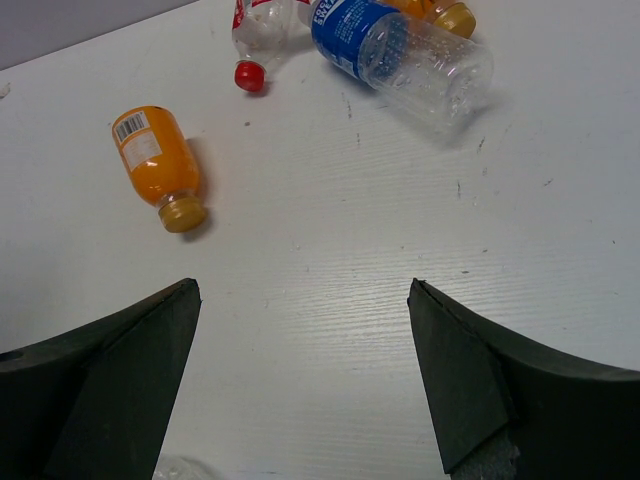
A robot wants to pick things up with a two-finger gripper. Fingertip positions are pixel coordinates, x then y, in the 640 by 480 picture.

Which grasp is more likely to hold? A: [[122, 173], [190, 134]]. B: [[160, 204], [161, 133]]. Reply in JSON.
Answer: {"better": "A", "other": "finger_hits_object"}

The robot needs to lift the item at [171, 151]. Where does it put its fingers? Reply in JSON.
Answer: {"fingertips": [[128, 189], [194, 150]]}

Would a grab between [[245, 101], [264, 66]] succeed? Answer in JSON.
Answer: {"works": true}

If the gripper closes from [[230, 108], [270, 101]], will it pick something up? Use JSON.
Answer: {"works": false, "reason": "misses"}

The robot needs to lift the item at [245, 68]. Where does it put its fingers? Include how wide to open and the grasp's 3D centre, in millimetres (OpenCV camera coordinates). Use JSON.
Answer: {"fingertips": [[227, 104], [284, 64]], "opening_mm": 75, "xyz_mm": [-70, -174, 419]}

